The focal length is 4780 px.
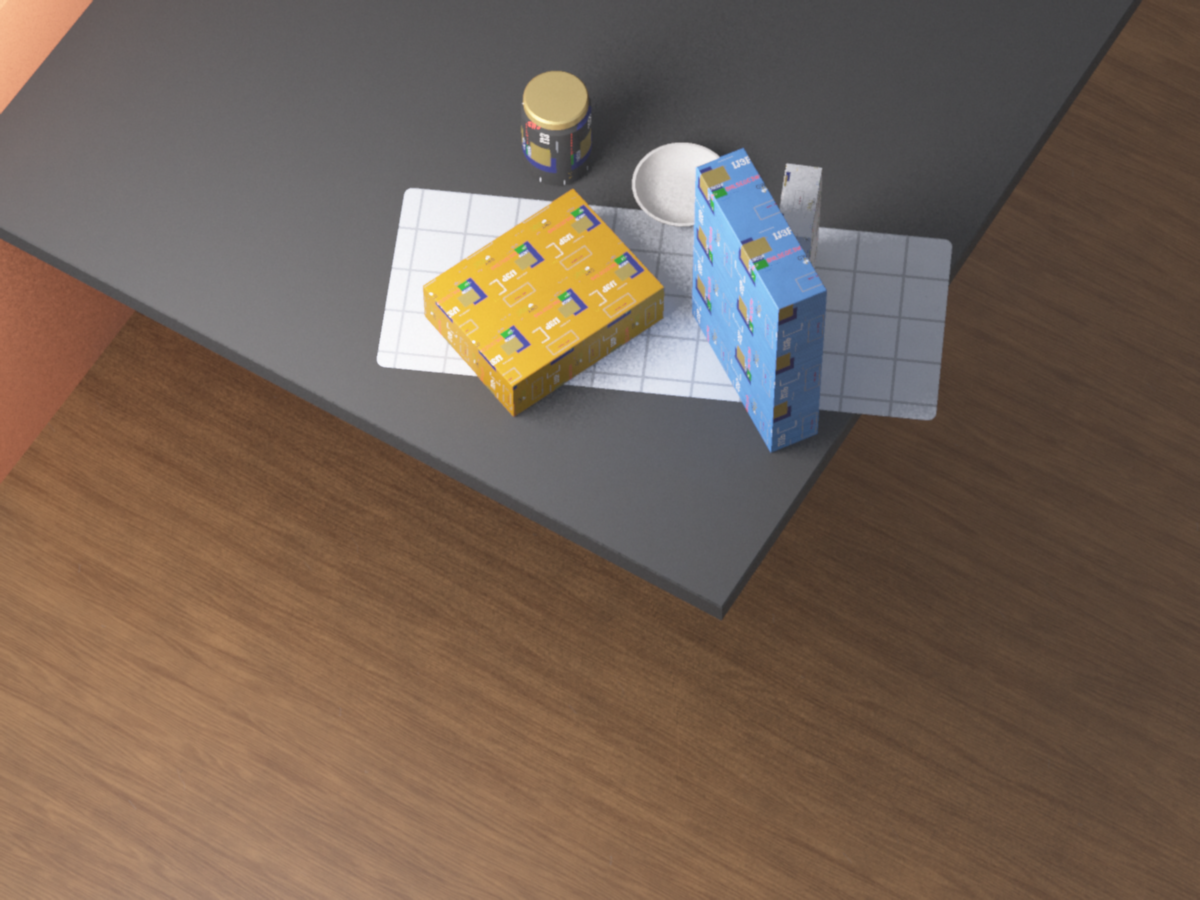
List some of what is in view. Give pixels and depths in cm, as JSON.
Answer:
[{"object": "box", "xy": [758, 299], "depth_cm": 498.8}]

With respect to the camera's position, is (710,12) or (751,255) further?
(710,12)

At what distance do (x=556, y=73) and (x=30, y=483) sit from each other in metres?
1.017

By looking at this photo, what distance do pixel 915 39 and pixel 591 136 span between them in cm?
41.0

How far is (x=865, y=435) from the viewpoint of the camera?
234.08 inches

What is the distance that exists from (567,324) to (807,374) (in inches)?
11.27

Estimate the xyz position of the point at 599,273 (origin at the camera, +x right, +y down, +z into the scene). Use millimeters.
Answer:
(-1, -193, 5222)

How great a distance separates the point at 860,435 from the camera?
5.946 m

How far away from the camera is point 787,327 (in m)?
4.970

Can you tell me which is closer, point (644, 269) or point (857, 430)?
point (644, 269)

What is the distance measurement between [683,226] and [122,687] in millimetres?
974

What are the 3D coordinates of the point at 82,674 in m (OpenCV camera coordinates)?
(-0.626, 0.271, 5.779)

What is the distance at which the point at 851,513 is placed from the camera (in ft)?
19.320

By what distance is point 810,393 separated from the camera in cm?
511.0

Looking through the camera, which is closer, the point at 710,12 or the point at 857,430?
the point at 710,12

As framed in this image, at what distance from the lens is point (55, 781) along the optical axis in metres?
5.705

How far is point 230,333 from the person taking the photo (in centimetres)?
526.2

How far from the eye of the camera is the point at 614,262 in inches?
205.86
